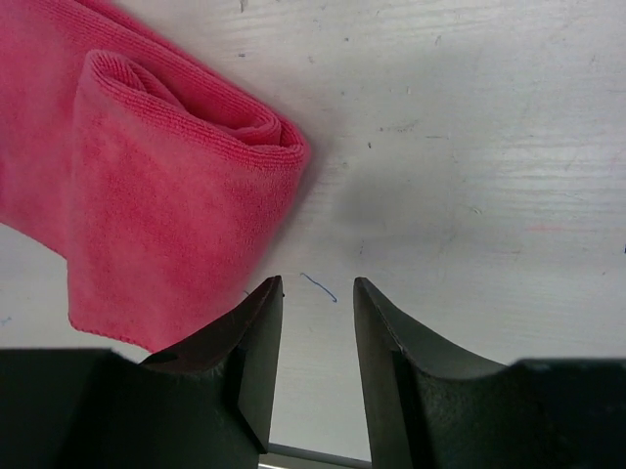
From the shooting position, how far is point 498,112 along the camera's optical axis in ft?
0.48

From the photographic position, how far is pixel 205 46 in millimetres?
164

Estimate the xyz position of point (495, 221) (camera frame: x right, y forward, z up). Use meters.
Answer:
(0.075, 0.165, 0.008)

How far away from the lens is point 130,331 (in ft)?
0.66

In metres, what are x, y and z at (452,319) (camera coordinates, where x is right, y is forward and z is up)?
(0.066, 0.191, -0.039)

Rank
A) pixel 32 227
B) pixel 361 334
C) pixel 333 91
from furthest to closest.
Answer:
1. pixel 32 227
2. pixel 333 91
3. pixel 361 334

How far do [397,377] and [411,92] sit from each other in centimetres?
11.8

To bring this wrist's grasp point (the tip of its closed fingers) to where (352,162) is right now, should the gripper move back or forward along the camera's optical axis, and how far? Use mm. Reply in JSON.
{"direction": "forward", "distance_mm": 21}

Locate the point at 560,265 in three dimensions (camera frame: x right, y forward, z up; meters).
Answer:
(0.104, 0.166, -0.011)

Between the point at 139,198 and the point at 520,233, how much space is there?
161 mm

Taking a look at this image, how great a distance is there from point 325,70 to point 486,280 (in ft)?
0.39

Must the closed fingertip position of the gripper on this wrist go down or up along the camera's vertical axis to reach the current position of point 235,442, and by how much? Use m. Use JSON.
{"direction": "down", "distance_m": 0.021}

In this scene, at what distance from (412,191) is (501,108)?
0.154ft

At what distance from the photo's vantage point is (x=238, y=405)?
3.00 inches

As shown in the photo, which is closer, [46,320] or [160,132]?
[160,132]

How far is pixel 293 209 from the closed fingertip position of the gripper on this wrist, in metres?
0.05

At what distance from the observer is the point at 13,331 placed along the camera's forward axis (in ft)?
0.98

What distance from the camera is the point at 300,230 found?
0.628ft

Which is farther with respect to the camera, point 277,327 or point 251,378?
point 277,327

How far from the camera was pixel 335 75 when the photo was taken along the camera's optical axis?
0.16m

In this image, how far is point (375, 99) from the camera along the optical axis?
0.16 meters

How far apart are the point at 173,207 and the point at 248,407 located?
0.10 meters

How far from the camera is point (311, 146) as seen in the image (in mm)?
172

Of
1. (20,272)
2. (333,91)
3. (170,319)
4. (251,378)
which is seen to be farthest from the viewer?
(20,272)

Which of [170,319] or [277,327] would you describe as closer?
[277,327]

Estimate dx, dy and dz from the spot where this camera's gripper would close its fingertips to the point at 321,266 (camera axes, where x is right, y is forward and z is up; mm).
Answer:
(2, 49, 5)

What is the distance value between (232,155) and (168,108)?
0.03 m
